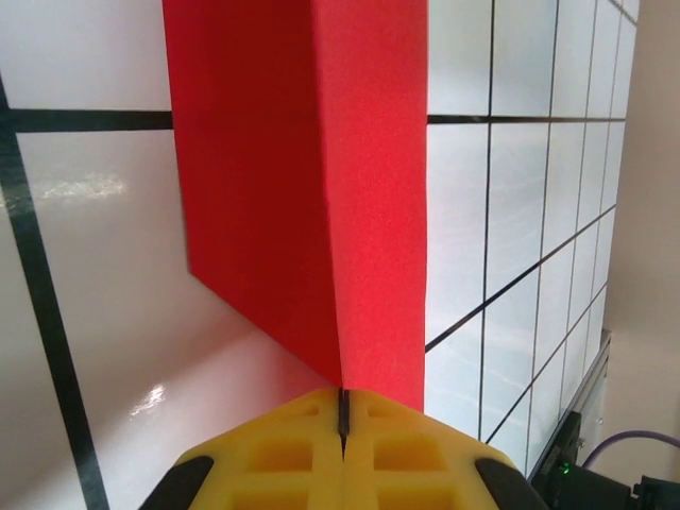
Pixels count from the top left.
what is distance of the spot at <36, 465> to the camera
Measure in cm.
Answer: around 8.0 centimeters
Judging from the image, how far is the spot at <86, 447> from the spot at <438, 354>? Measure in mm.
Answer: around 153 millimeters
